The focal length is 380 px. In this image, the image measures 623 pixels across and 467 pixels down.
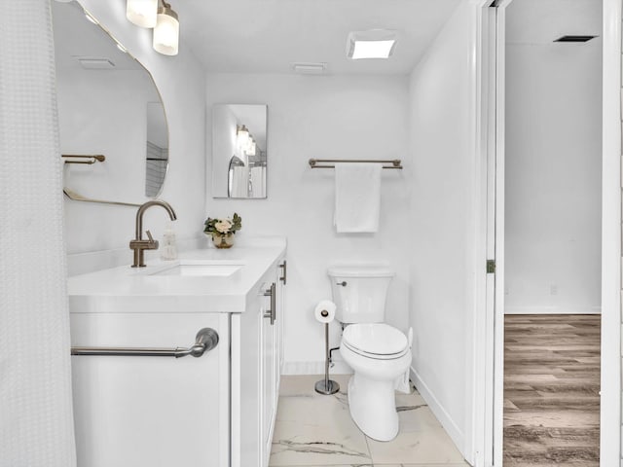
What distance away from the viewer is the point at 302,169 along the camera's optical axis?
2777mm

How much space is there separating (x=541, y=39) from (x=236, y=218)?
288 centimetres

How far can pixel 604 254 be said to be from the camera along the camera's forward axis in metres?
0.93

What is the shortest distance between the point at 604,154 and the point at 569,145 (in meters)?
3.67

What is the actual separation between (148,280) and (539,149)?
410 cm

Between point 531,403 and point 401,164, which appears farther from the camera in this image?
point 401,164

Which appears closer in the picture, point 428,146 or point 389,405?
point 389,405

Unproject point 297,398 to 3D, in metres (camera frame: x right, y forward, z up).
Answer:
(-0.09, 2.38, -1.03)

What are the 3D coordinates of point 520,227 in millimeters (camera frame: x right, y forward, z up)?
(2167, 3961, 66)

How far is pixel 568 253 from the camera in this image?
3.98m

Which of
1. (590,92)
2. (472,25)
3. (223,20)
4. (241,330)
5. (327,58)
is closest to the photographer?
(241,330)

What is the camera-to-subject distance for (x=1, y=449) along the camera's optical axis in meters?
0.63

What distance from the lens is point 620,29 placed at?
88cm

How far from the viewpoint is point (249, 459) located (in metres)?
1.04

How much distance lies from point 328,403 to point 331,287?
0.78 metres

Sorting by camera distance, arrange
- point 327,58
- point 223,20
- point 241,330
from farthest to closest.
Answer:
point 327,58, point 223,20, point 241,330

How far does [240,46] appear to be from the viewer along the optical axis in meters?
2.33

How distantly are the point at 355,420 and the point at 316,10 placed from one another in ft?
7.10

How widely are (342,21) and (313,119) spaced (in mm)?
803

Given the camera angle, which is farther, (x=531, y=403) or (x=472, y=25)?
(x=531, y=403)

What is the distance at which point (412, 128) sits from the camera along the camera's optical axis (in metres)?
2.68

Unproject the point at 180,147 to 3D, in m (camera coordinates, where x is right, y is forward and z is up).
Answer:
(-0.76, 2.22, 0.50)

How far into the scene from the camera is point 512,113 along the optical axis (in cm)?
387
